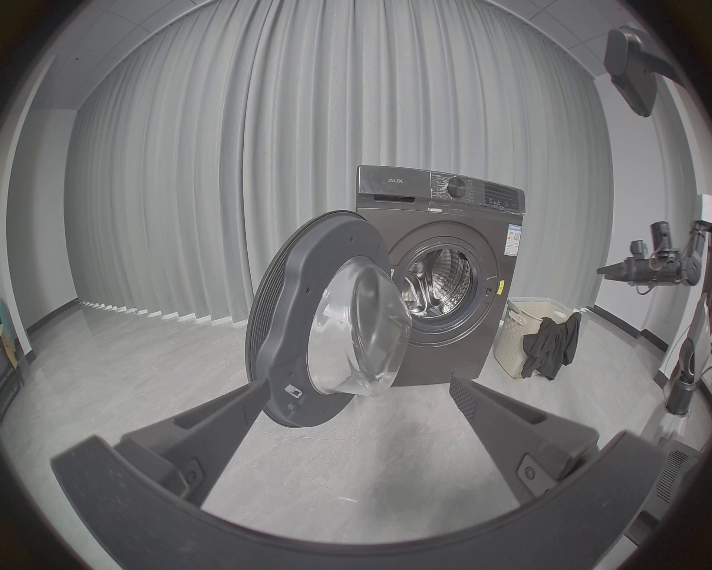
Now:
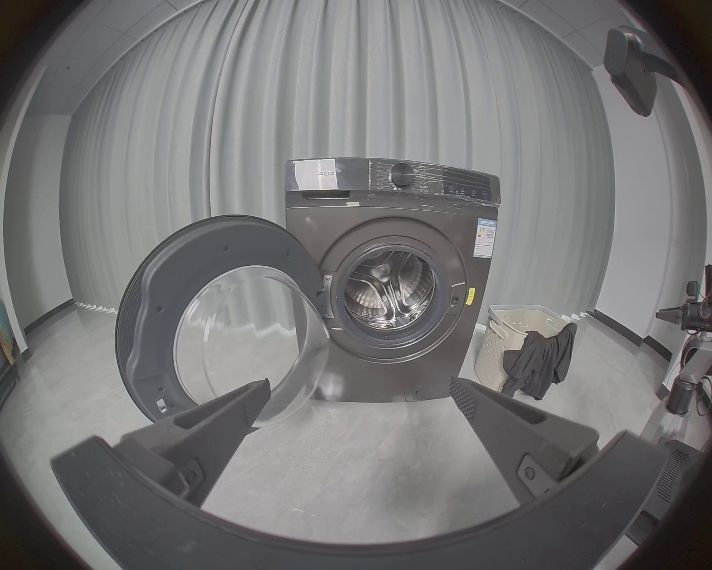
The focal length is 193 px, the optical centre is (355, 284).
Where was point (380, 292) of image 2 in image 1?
[415, 286]
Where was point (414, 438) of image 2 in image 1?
[455, 413]
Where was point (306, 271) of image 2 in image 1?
[385, 264]
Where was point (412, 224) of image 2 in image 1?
[461, 227]
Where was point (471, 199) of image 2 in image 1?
[504, 208]
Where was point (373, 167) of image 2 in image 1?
[433, 178]
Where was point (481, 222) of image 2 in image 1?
[510, 227]
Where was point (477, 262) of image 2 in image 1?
[506, 259]
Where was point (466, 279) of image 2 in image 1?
[498, 273]
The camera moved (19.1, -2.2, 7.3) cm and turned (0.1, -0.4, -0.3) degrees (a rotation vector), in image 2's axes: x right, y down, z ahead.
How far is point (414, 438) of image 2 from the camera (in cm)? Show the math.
In image 1: (455, 413)
Lens distortion: too large to triangulate
Depth ≈ 54.9 cm
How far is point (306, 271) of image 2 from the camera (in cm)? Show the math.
In image 1: (385, 264)
Lens distortion: small
Corrected for the turn = (385, 264) rotated by (-0.1, 0.4, 0.3) degrees = (386, 264)
Parallax in x = 386 - 306 = 80 px
Pixels from centre = 386 - 355 = 31 px
Depth = (focal length · move right - pixels from centre · move ahead) / parallax = (193 · 19.1 - 31 · 7.3) / 80 = (3686.3 - 226.3) / 80 = 3460 / 80 = 43.2 cm
